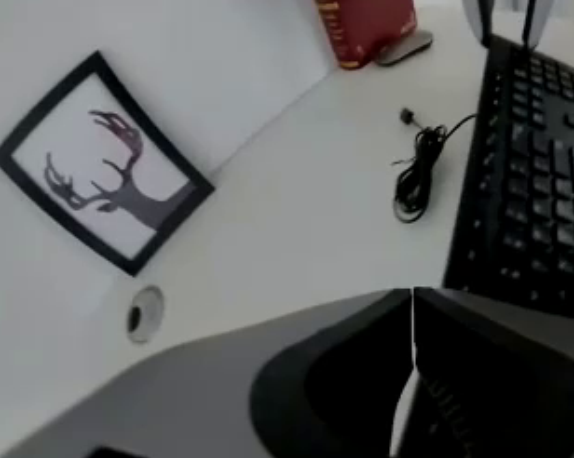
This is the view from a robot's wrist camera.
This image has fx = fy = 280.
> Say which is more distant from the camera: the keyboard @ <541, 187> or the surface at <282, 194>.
surface at <282, 194>
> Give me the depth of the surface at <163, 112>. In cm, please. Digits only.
32.5
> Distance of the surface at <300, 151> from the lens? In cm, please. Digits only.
33.4
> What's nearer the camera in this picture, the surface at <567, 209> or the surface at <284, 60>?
surface at <567, 209>
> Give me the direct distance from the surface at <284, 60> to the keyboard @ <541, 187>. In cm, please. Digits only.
35.9
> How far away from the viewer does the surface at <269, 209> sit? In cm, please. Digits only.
31.3
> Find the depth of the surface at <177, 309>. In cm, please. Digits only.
31.4
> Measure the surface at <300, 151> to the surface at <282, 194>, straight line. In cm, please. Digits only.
6.1
